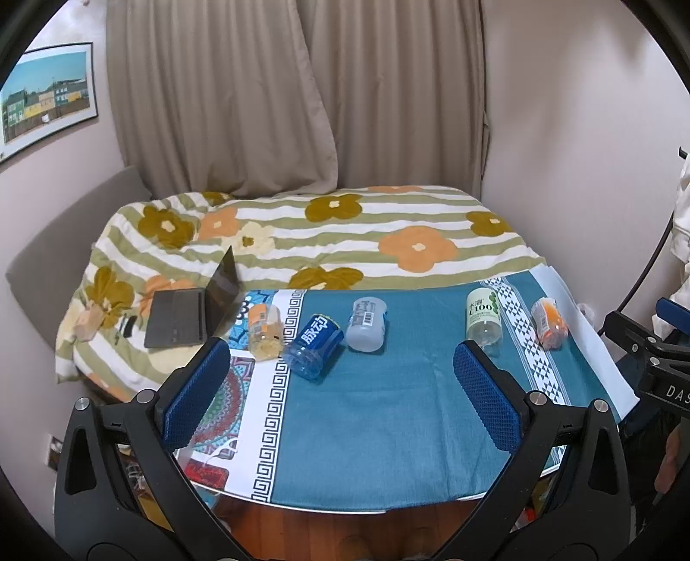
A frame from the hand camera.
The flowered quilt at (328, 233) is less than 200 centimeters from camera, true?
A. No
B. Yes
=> B
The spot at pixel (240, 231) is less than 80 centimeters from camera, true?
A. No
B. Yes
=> A
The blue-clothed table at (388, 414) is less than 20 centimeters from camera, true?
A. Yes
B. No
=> B
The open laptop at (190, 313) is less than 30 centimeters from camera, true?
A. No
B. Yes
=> A
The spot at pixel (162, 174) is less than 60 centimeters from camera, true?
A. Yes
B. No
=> B
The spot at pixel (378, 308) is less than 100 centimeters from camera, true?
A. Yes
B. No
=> A
